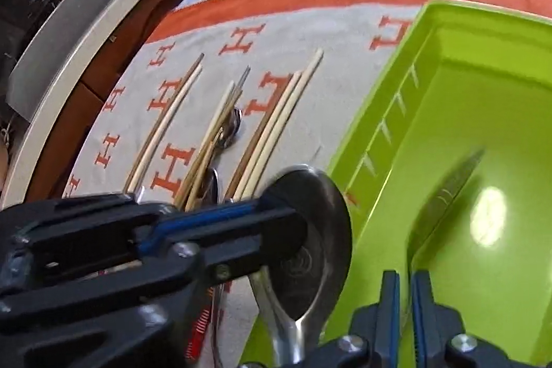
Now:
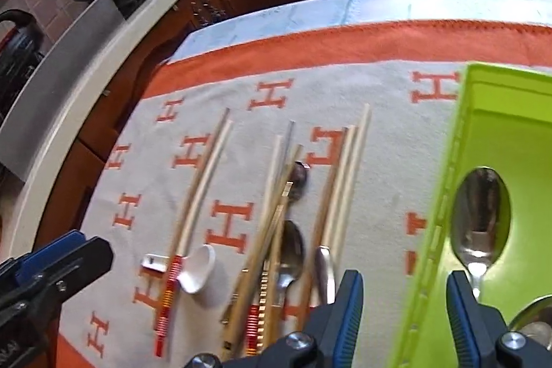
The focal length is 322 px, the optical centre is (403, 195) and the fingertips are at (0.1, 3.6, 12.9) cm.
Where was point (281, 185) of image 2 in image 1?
[216, 131]
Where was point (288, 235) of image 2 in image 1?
[207, 183]
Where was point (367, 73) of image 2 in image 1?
[335, 18]
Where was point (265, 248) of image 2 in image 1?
[185, 196]
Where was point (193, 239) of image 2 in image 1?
[143, 180]
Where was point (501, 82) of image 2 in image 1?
[476, 27]
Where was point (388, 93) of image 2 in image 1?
[348, 39]
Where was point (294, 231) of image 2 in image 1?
[213, 180]
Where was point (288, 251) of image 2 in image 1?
[202, 200]
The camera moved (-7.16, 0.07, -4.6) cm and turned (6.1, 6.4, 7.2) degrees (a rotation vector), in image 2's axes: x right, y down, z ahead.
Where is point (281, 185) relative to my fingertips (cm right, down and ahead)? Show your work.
In image 1: (216, 131)
Lens distortion: too large to triangulate
Depth by eye ≈ 23.6 cm
Right of the camera ≈ -9.4 cm
Down from the camera ≈ -0.8 cm
From the fingertips = (right, down, depth) − fingertips = (-9.4, -0.8, 23.6) − (0.1, 3.6, 12.9) = (-9.5, -4.4, 10.7) cm
Between the fingers? no
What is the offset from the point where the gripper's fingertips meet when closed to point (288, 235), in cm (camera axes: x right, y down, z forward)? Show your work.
In image 1: (207, 183)
Lens distortion: too large to triangulate
Depth by eye ≈ 22.0 cm
Right of the camera ≈ -8.3 cm
Down from the camera ≈ 2.8 cm
From the fingertips = (right, down, depth) − fingertips = (-8.3, 2.8, 22.0) − (0.1, 3.6, 12.9) = (-8.4, -0.8, 9.1) cm
Between the fingers? no
